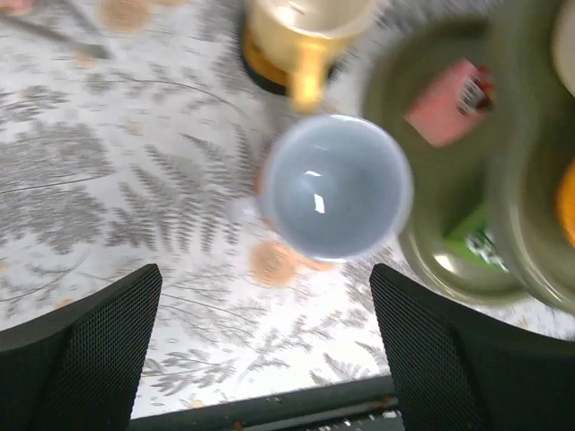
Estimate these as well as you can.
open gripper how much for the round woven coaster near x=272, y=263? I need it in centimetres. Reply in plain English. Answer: Probably around 4.0 centimetres.
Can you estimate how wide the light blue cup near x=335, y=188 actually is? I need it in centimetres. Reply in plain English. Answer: 9.0 centimetres or so.
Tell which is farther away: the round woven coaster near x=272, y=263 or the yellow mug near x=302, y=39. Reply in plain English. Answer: That's the round woven coaster.
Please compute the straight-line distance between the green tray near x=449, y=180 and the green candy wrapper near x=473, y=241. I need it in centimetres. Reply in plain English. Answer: Close to 5.9 centimetres.
